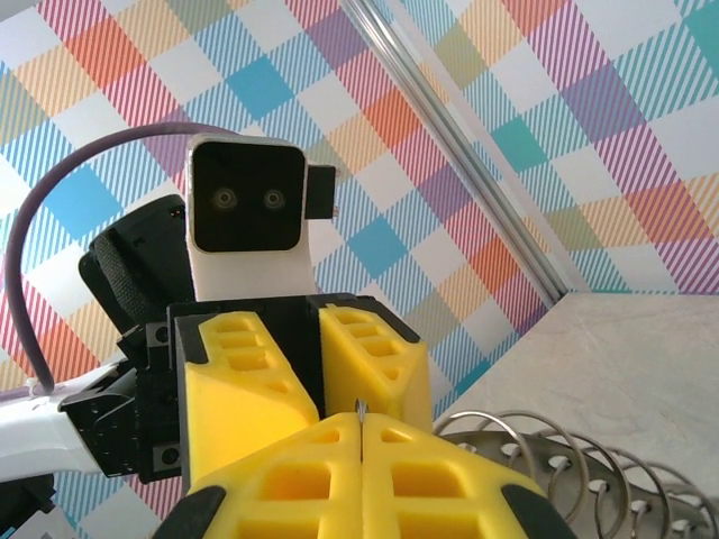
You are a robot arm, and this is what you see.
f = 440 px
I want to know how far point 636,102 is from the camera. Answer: about 53.6 cm
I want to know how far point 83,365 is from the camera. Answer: about 68.6 cm
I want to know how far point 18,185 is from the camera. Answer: about 66.9 cm
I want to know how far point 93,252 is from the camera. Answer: about 26.2 cm
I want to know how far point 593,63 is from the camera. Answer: about 54.7 cm
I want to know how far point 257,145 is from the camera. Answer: about 16.3 cm
